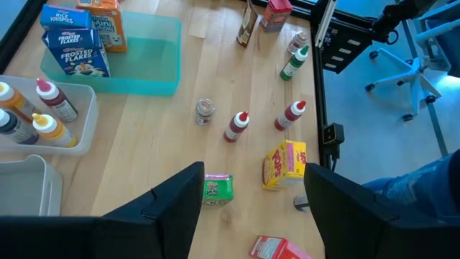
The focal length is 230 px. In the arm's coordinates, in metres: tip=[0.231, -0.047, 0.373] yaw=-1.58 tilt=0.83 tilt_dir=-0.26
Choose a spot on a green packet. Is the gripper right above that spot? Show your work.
Green packet: at (218, 190)
Spot straight below the gripper: (185, 225)
Offset right in the image ≈ 0.037 m
Offset up in the image ≈ 0.044 m
Image right, in the arm's axes = (cos(yaw), sin(yaw)) = (cos(-1.58), sin(-1.58)) = (-0.009, -1.000)
Image up, in the arm's axes = (-sin(yaw), cos(yaw)) = (1.000, -0.009)
Move = offset right * image right + offset up * image up = 0.037 * (-0.009, -1.000) + 0.044 * (1.000, -0.009) = (0.044, -0.037) m
Goal = tip + move = (0.231, -0.047) + (0.044, -0.037) = (0.275, -0.084) m
Length of the move = sqrt(0.044^2 + (-0.037)^2) = 0.057 m
Lined up (within 0.02 m)? 0.057 >= 0.02, so no
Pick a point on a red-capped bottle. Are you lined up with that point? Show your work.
Red-capped bottle: at (240, 119)
Spot straight below the gripper: (185, 225)
Offset right in the image ≈ 0.080 m
Offset up in the image ≈ 0.186 m
Image right, in the arm's axes = (cos(yaw), sin(yaw)) = (cos(-1.58), sin(-1.58)) = (-0.009, -1.000)
Image up, in the arm's axes = (-sin(yaw), cos(yaw)) = (1.000, -0.009)
Move = offset right * image right + offset up * image up = 0.080 * (-0.009, -1.000) + 0.186 * (1.000, -0.009) = (0.185, -0.082) m
Goal = tip + move = (0.231, -0.047) + (0.185, -0.082) = (0.416, -0.129) m
Length of the move = sqrt(0.185^2 + (-0.082)^2) = 0.202 m
Lined up (within 0.02 m)? 0.202 >= 0.02, so no
